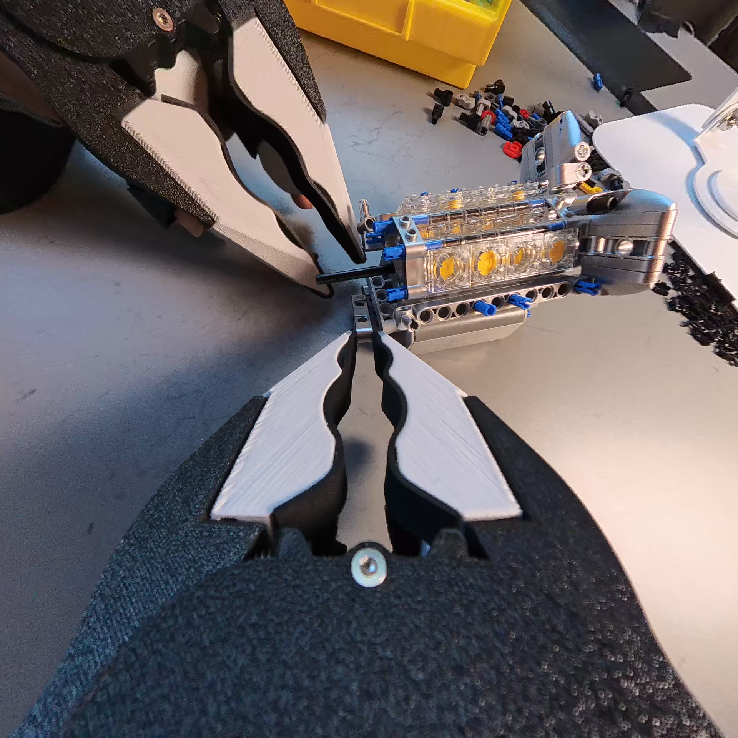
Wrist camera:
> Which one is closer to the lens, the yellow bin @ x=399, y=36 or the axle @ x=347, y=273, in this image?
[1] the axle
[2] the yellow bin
1
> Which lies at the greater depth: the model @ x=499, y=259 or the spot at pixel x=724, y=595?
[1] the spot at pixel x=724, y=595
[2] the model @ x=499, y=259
1
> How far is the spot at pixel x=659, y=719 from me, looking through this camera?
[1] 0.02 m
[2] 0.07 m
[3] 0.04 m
3
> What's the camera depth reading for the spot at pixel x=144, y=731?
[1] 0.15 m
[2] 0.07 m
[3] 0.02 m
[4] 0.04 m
4
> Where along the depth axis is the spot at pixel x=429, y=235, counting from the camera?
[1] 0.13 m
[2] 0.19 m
1
